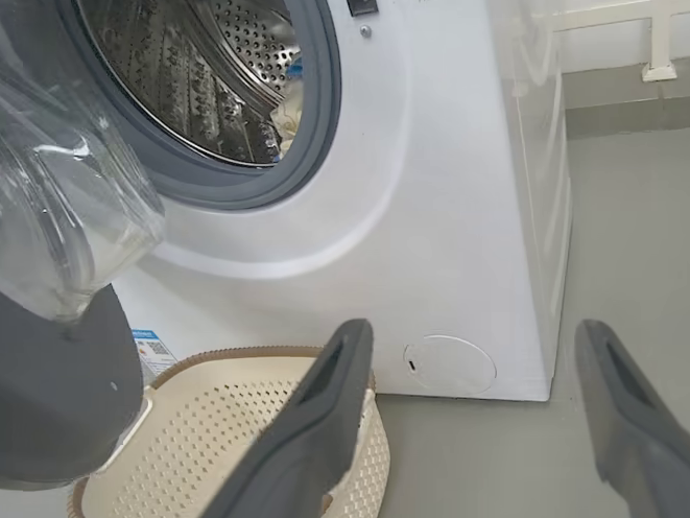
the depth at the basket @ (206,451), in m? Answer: 0.668 m
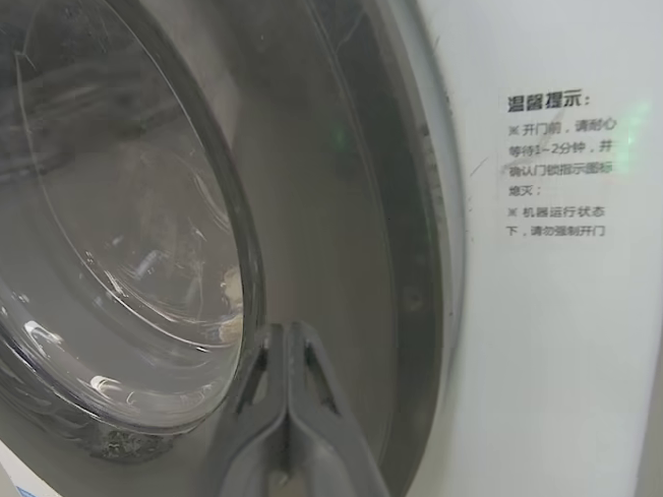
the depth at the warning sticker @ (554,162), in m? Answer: 0.155 m
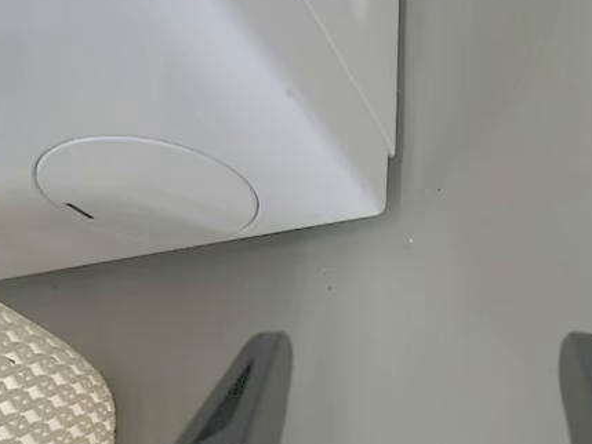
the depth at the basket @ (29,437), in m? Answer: 0.333 m
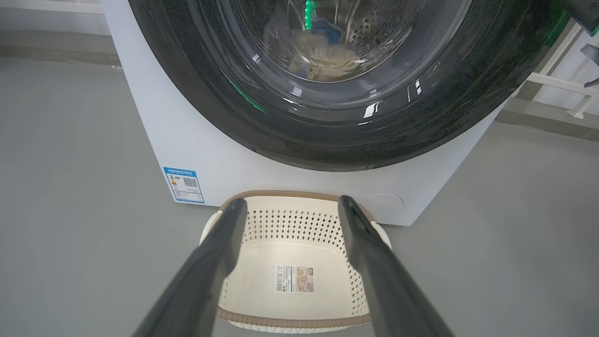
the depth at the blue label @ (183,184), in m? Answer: 0.497 m
